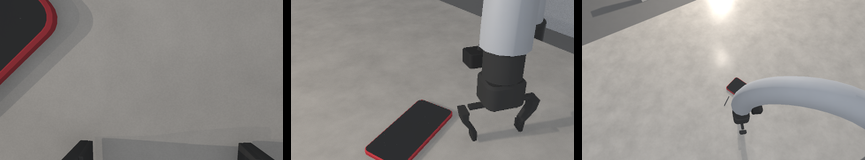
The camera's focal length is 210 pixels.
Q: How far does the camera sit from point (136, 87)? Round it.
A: Looks like 10 cm.
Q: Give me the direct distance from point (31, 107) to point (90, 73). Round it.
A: ~4 cm
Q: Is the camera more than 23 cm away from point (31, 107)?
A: no
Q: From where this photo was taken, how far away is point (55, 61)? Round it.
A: It's 10 cm away.
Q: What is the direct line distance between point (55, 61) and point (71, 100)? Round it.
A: About 2 cm.
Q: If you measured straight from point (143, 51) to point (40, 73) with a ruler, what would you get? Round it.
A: About 5 cm apart.
